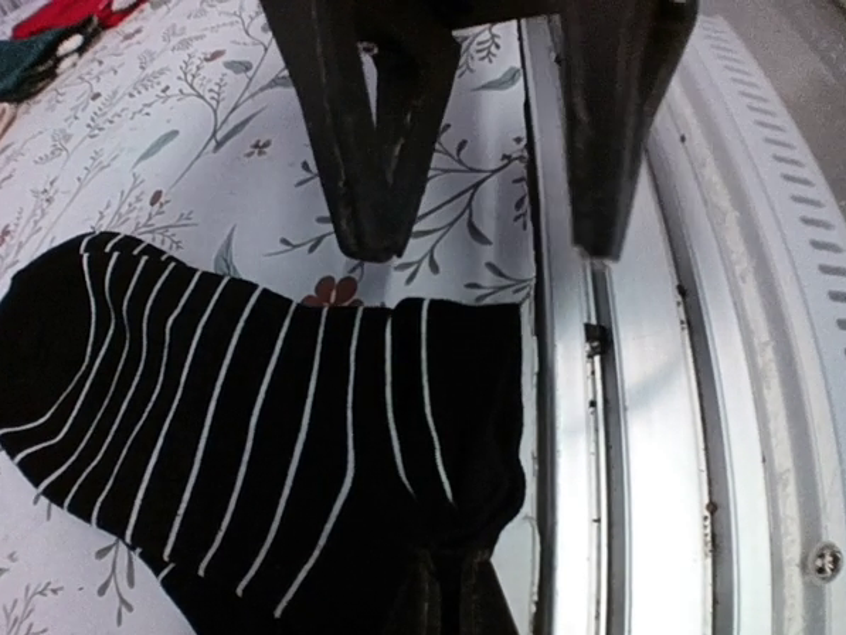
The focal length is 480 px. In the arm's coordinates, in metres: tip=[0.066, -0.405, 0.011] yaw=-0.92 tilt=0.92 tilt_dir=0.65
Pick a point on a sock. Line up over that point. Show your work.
Sock: at (281, 489)
Spot straight below the gripper: (451, 577)
Gap right in the image ≈ -0.039 m
Gap up in the image ≈ 0.018 m
Image right, in the arm's axes = (cos(yaw), sin(yaw)) = (cos(-0.92), sin(-0.92)) = (0.606, -0.796)
Image up, in the arm's axes = (-sin(yaw), cos(yaw)) = (0.796, 0.606)
Move = gap right × image right + gap up × image up = -0.039 × (0.606, -0.796) + 0.018 × (0.796, 0.606) = (-0.009, 0.042) m
Goal = tip + move = (0.066, -0.405) + (-0.009, 0.042) = (0.057, -0.363) m
Distance to move = √((-0.009)² + 0.042²) = 0.043 m
Lined up before moving (within 0.02 m)? 0.043 ≥ 0.02, so no
